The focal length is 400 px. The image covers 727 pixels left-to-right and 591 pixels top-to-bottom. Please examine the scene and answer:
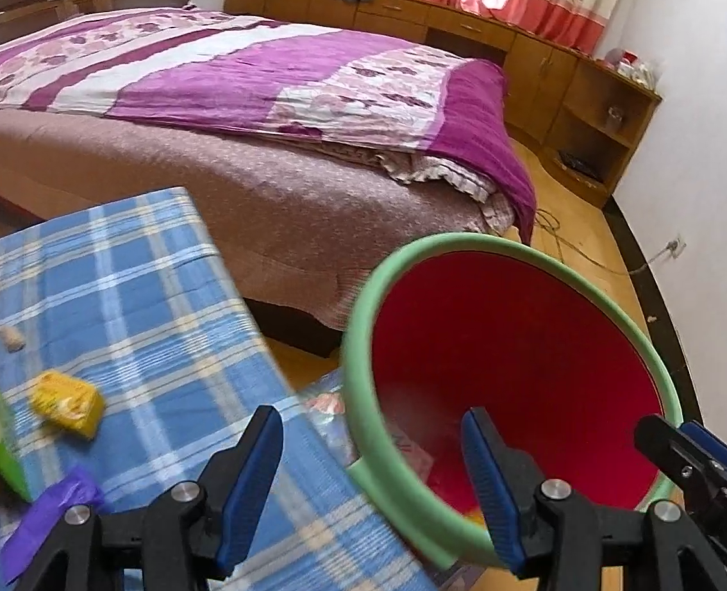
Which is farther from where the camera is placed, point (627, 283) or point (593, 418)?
point (627, 283)

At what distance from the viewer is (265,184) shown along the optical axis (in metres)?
0.619

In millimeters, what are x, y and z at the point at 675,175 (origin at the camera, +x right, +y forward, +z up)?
(1397, 1307, 563)

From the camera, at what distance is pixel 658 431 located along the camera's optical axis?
5.13 inches

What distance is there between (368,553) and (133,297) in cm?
21.8

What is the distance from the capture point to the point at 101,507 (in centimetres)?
12.7

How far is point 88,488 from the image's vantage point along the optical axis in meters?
0.124

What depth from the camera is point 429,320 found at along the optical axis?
324 mm

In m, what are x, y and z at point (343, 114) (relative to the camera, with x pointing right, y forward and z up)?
(-0.036, 0.626, 0.311)

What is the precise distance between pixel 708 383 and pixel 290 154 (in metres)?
1.326

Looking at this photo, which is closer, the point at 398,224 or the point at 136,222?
the point at 136,222

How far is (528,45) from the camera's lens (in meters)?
2.119

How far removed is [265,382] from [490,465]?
0.520 ft

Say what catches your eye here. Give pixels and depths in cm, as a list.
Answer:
- bed (253, 81): 69.3 cm
- blue checked table (125, 286): 24.6 cm
- yellow packet (67, 402): 15.9 cm

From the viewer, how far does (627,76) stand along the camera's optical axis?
1.612 metres

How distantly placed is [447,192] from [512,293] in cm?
31.8

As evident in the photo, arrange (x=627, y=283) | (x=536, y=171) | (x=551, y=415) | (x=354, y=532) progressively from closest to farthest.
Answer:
(x=354, y=532) → (x=551, y=415) → (x=627, y=283) → (x=536, y=171)

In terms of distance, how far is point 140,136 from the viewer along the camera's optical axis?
651mm
